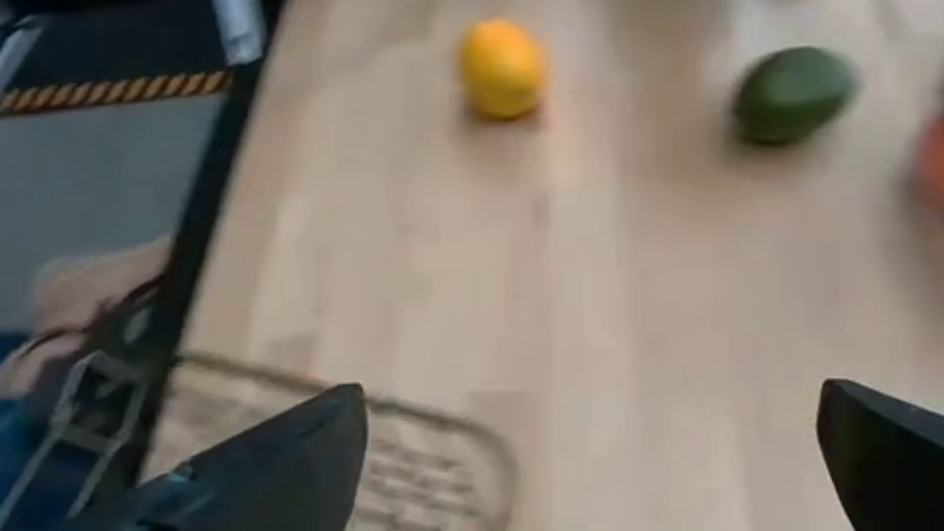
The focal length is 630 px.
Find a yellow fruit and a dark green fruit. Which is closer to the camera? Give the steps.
Yellow fruit: at (500, 51), depth ≈ 40.9 cm
Dark green fruit: at (798, 87), depth ≈ 36.1 cm
Compare the depths: 36.1 < 40.9
Closer: dark green fruit
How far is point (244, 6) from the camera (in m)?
0.522
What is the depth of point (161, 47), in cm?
55.8
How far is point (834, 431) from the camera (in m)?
0.101
